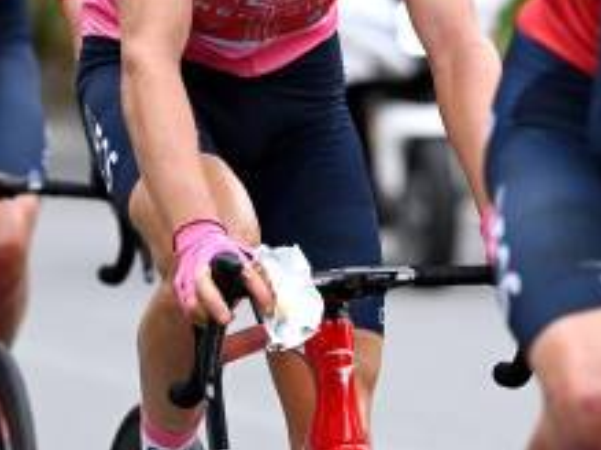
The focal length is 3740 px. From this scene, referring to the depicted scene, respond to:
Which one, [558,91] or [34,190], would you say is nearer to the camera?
[558,91]

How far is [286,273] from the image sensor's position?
5.39 m

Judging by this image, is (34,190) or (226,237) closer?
(226,237)

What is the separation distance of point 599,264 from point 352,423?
0.75 metres

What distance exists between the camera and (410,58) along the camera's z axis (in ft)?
46.8

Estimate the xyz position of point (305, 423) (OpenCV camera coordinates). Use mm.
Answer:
(9, 335, 6306)

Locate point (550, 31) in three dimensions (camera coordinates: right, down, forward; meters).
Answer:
(0.35, -0.27, 5.30)

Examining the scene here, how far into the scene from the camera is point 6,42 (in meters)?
7.99

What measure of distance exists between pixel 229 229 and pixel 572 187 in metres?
1.17

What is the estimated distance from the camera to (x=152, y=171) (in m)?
5.74

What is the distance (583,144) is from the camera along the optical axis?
5.19 m

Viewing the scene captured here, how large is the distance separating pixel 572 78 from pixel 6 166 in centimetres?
262

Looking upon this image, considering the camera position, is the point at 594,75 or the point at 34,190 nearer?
the point at 594,75

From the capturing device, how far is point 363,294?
18.2 feet

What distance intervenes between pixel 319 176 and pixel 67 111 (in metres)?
16.1

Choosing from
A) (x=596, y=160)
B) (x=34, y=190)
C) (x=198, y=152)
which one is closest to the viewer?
(x=596, y=160)

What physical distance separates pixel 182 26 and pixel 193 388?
0.61 metres

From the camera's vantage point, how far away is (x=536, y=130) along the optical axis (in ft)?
17.2

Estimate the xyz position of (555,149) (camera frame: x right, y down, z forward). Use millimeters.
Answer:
(353, -104, 5171)

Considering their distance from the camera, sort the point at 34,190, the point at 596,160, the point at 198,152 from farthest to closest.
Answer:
the point at 34,190 → the point at 198,152 → the point at 596,160

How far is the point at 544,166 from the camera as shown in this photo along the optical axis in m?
5.13

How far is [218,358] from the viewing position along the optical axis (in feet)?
19.7

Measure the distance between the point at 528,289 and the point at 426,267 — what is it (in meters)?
0.48
